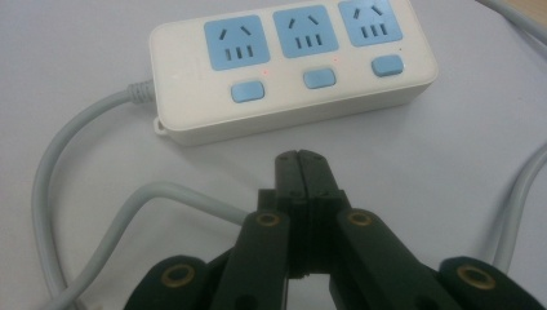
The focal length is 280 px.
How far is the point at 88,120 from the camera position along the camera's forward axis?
0.16 meters

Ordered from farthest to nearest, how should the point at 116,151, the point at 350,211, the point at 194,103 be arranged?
the point at 116,151 → the point at 194,103 → the point at 350,211

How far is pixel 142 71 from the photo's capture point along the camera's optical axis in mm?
188

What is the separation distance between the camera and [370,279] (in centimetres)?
5.3

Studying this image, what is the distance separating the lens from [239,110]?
0.15m

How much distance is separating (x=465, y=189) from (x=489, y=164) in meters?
0.03

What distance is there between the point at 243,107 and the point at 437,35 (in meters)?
0.16

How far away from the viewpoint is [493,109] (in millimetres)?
194

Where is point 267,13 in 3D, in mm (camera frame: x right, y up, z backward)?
(-3, 85, -169)

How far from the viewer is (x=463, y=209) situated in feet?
0.57

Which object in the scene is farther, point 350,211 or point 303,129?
point 303,129

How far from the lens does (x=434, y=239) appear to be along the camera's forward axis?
0.17m

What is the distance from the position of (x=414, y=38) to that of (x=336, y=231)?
6.00 inches

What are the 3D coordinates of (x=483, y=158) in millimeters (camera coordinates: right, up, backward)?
(139, -2, -185)

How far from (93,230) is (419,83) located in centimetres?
20.8

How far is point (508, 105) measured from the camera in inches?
7.71
